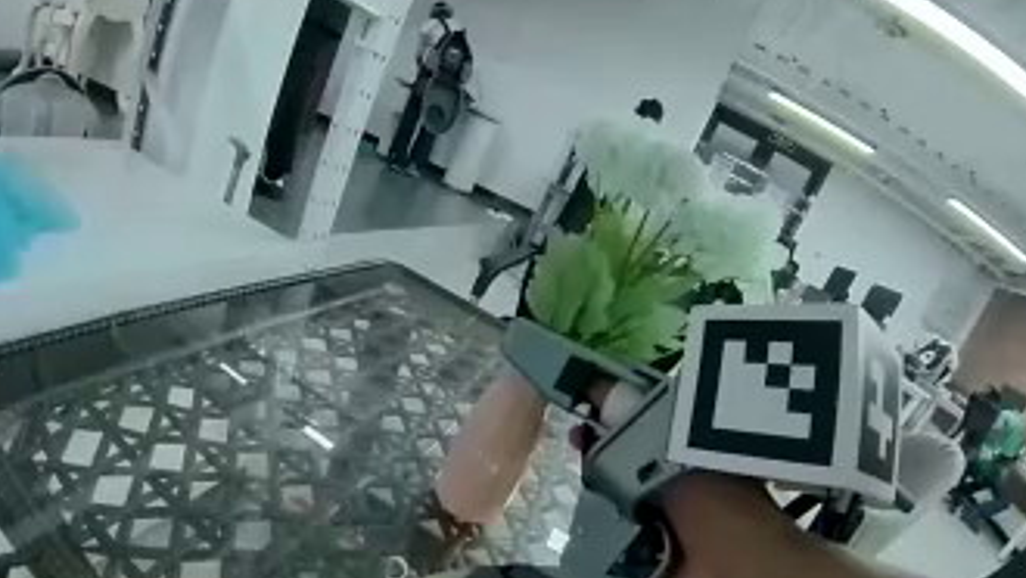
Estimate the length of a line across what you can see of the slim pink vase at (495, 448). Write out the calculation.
Actual size ≈ 5.0 cm
Edges: (461, 431), (528, 465)
Size in pixels = √((528 − 461)² + (465 − 431)²) = 75 px
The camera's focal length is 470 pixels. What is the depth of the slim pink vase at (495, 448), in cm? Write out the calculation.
Distance = focal length × actual size ÷ size in pixels = 470 × 5.0 ÷ 75 = 31.3 cm
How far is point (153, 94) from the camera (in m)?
0.82
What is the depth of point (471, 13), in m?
3.75
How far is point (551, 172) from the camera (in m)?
4.14
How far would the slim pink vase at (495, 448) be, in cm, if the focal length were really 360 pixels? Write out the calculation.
Distance = focal length × actual size ÷ size in pixels = 360 × 5.0 ÷ 75 = 24.0 cm
